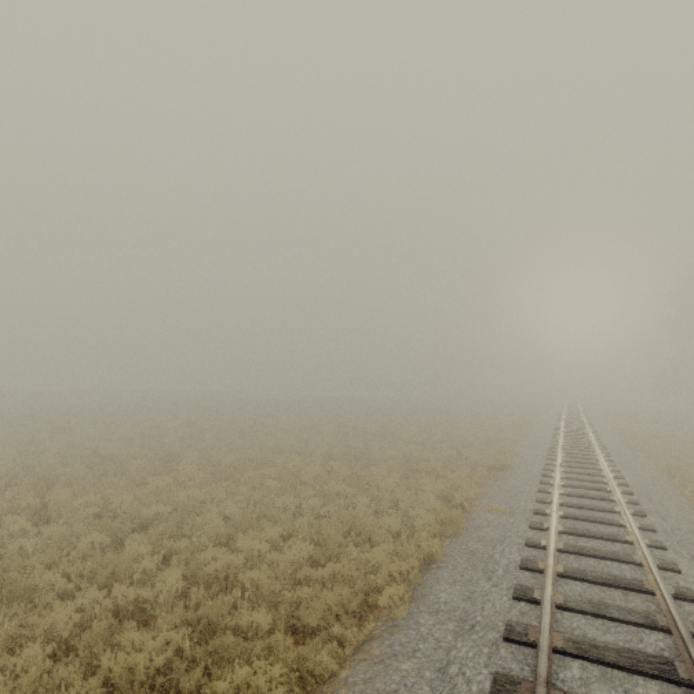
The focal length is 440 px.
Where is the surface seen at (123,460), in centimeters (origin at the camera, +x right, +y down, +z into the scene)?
(-784, 414, 1613)

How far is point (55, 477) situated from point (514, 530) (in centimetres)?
1367

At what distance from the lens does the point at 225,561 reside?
7396 mm

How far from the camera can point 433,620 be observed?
5.68m

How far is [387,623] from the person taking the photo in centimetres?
586

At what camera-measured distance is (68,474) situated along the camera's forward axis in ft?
47.2

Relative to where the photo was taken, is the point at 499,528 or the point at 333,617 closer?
the point at 333,617

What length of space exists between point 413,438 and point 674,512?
43.9 feet

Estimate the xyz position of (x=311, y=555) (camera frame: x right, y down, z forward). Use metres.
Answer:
(-0.64, 4.00, 8.20)

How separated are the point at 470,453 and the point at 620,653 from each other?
1449cm

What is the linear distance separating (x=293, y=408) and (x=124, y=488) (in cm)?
2508

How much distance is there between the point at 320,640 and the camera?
5789mm

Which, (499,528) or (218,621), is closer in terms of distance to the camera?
(218,621)

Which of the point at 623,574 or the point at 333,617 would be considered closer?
the point at 333,617

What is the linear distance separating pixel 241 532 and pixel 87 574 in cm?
284

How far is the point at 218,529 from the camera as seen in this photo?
30.6 feet

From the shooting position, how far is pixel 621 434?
26.5 m

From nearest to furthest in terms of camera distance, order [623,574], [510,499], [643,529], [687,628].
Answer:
[687,628] → [623,574] → [643,529] → [510,499]

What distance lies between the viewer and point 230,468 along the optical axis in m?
15.5

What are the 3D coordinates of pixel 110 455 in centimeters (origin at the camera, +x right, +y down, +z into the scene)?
(-827, 394, 1616)

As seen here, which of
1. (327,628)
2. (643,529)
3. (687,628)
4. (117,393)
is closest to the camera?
(687,628)

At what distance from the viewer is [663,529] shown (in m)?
8.82
